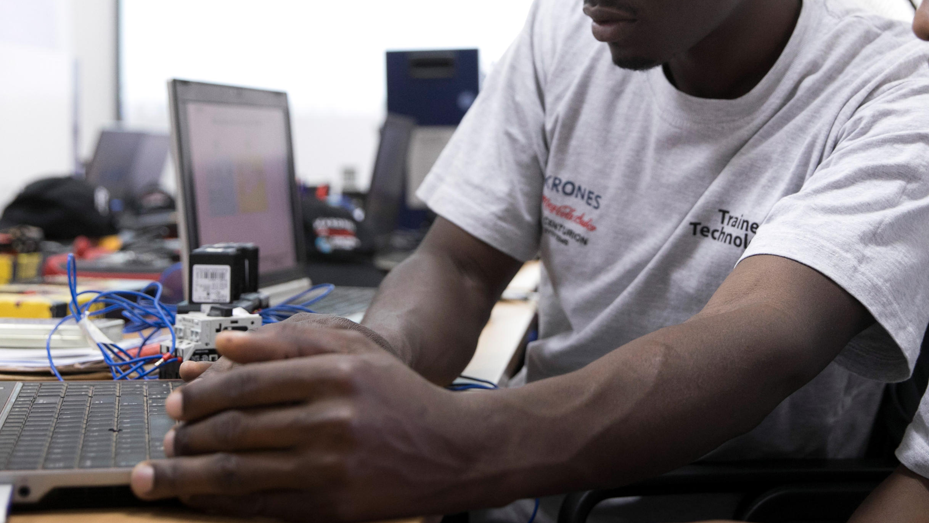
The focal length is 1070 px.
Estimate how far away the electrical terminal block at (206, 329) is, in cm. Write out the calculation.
Edge pixels: (174, 325), (261, 325)
Physical size ≈ 8.8 cm
Size in the image = 261 - 174 = 87 px
Depth = focal length · physical size / size in the image = 1070 · 8.8 / 87 = 108.2 cm
